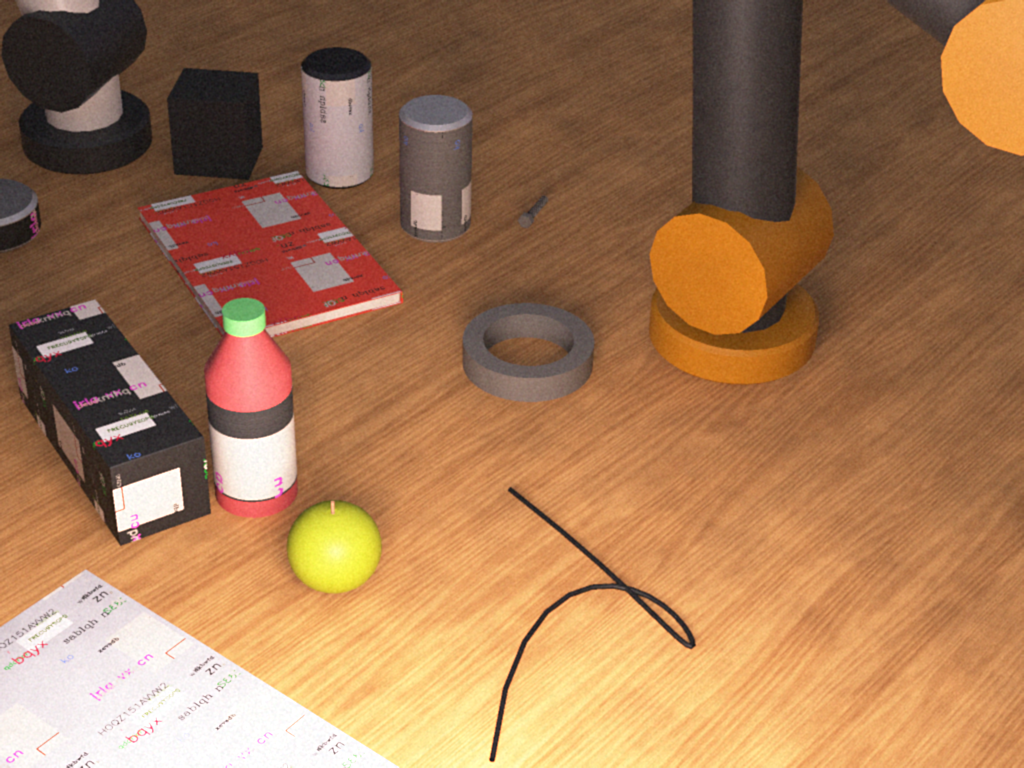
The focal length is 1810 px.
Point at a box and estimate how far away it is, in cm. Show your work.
Location: (215, 123)
Edges: (215, 70), (215, 177)
Size in the image = 177 - 70 = 107 px
True size ~ 10.3 cm
Distance = focal length * true size / size in the image = 1810 * 10.3 / 107 = 174.2 cm
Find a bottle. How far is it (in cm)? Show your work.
Location: (250, 415)
Edges: (208, 411), (292, 404)
Size in the image = sqrt((292 - 208)**2 + (411 - 404)**2) = 84 px
True size ~ 6.0 cm
Distance = focal length * true size / size in the image = 1810 * 6.0 / 84 = 129.3 cm
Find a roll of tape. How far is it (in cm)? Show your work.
Location: (528, 377)
Edges: (462, 352), (593, 352)
Size in the image = 593 - 462 = 131 px
True size ~ 10.8 cm
Distance = focal length * true size / size in the image = 1810 * 10.8 / 131 = 149.2 cm
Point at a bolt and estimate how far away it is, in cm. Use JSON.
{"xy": [532, 213], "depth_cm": 170.3}
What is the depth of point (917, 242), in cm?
169.8
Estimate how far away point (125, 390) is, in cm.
135.3
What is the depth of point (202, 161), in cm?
175.0
